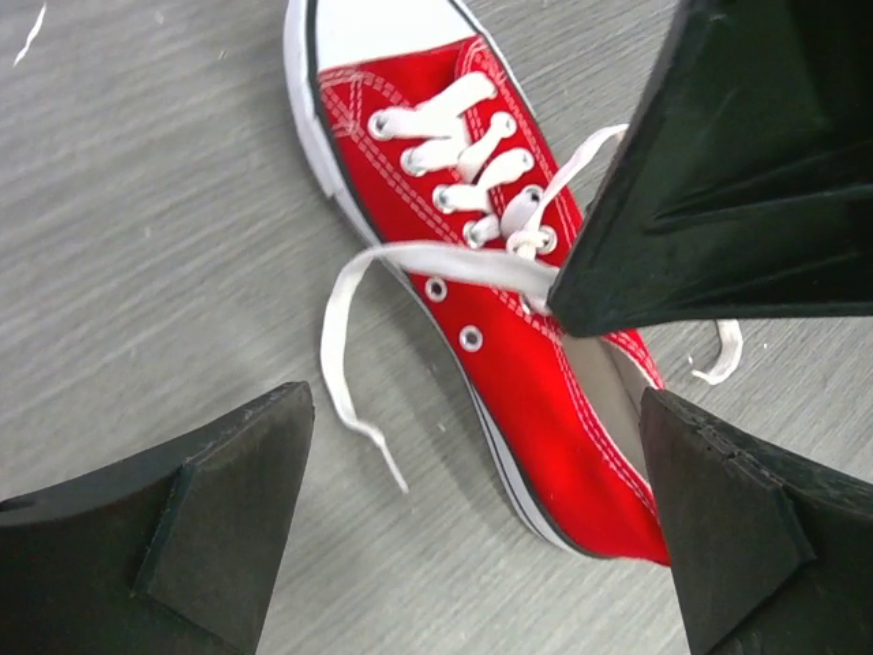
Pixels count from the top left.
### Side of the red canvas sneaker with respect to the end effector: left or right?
left

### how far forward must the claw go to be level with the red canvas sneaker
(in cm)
~9.1 cm

